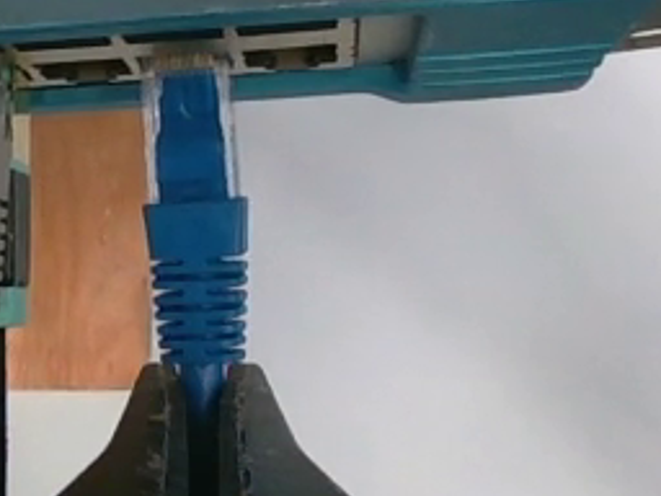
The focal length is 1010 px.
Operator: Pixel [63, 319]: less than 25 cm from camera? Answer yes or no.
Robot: no
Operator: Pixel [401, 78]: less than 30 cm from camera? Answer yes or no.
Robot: yes
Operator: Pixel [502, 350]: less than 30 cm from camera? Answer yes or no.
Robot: no
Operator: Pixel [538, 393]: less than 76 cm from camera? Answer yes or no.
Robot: yes
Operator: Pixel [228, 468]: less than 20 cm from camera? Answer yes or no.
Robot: yes
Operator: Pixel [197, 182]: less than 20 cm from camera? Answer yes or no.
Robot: yes
